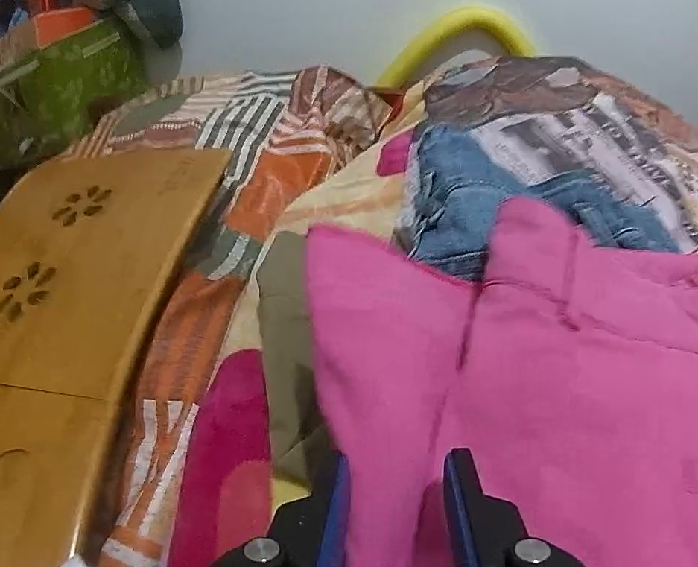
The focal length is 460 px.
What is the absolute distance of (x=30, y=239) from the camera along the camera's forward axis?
0.43 meters

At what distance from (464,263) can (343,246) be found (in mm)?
68

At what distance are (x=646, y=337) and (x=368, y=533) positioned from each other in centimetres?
12.8

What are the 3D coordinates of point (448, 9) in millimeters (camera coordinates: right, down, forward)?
(252, -790, 1114)

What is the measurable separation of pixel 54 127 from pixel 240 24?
605 millimetres

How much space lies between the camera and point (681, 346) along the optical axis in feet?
0.49

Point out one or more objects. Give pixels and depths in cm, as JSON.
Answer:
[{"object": "olive garment", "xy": [285, 331], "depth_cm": 25.9}, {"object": "wooden lap tray", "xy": [32, 346], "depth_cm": 32.3}]

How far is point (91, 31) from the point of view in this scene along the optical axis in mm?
978

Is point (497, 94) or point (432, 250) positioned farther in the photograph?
point (497, 94)

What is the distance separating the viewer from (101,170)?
0.53 m

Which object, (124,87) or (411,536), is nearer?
(411,536)

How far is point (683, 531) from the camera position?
3.91 inches

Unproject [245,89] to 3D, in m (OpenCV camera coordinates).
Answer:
(-0.185, -0.341, 0.739)

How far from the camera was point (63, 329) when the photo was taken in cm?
33.7

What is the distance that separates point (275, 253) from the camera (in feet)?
1.01

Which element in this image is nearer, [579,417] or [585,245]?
[579,417]

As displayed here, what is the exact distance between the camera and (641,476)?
0.11 meters

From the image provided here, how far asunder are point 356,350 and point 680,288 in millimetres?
156
